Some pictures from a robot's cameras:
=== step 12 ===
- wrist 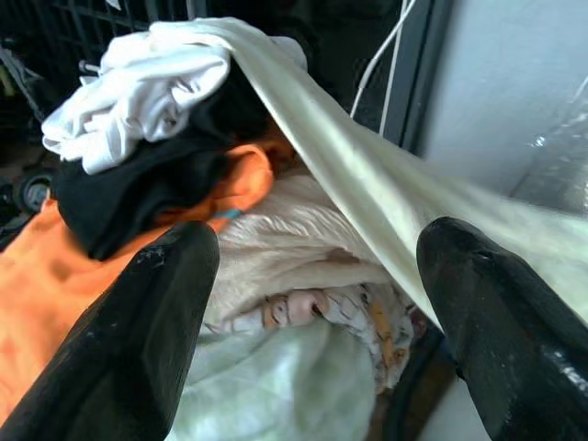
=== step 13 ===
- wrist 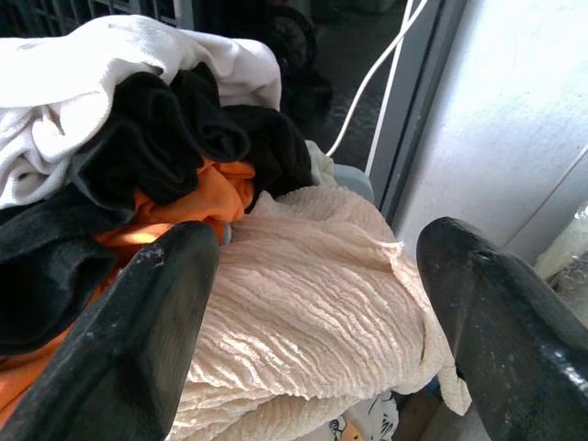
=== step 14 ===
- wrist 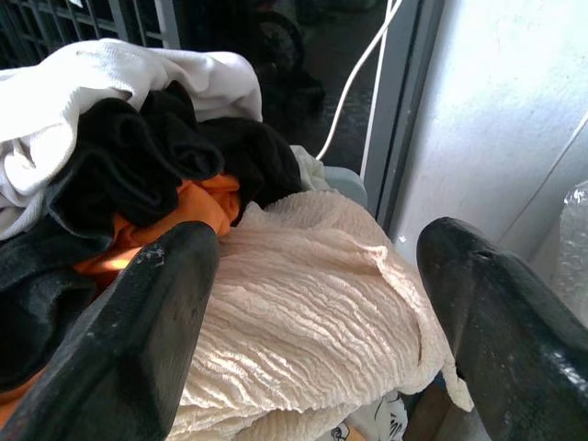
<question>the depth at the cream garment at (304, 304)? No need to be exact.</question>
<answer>approximately 15 cm</answer>
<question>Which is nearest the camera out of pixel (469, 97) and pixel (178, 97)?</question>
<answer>pixel (178, 97)</answer>
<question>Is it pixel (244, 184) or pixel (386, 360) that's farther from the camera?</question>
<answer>pixel (244, 184)</answer>
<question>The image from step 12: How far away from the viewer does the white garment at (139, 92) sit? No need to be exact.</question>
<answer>approximately 22 cm</answer>
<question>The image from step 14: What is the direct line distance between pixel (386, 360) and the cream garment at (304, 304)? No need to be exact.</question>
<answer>approximately 4 cm</answer>
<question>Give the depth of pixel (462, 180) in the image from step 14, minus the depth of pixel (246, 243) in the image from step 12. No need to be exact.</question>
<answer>56 cm</answer>
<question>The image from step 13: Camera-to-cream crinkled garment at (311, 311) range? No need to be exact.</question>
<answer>approximately 15 cm</answer>
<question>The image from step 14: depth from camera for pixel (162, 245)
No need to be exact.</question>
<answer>approximately 8 cm</answer>
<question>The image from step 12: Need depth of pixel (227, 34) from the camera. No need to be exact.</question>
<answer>approximately 23 cm</answer>
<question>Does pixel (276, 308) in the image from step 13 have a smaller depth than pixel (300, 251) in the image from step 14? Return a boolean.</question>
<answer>true</answer>
